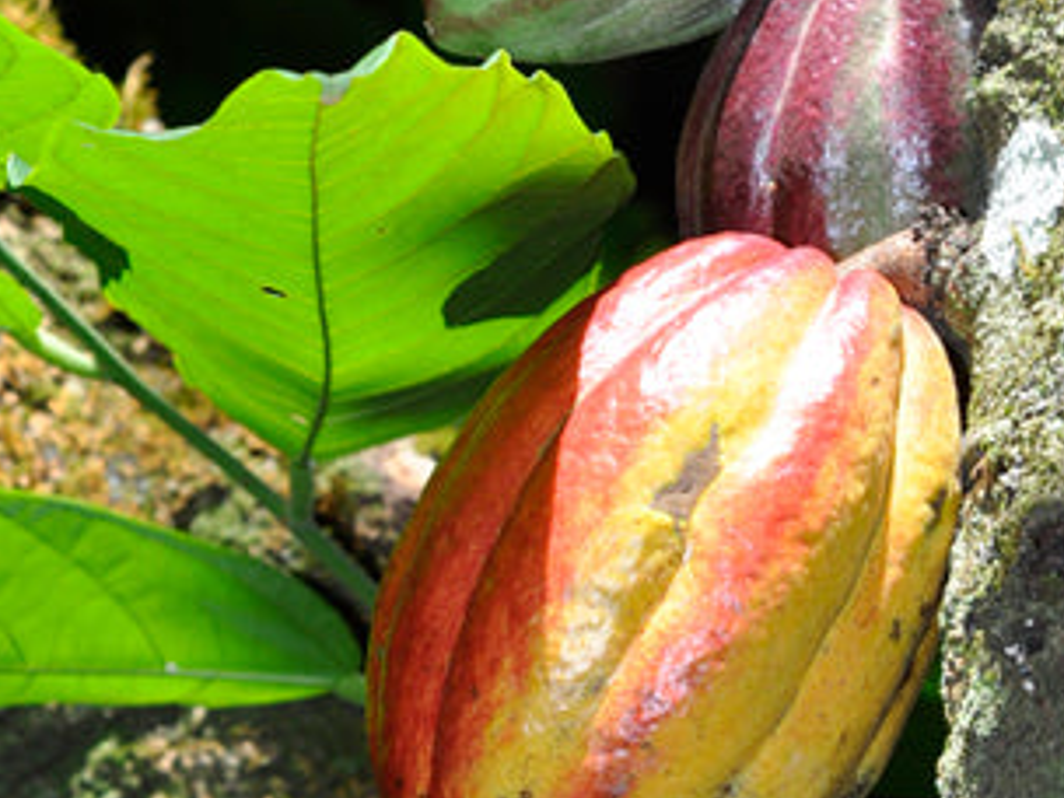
The cacao leaf at (344, 239) appears at a camera distance of 33.0 inches.
